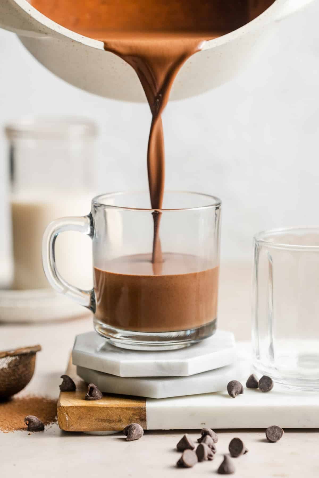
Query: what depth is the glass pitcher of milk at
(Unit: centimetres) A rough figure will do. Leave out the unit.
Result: 87
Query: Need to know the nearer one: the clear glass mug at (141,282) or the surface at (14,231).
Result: clear glass mug at (141,282)
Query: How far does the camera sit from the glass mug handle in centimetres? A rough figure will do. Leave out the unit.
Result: 64
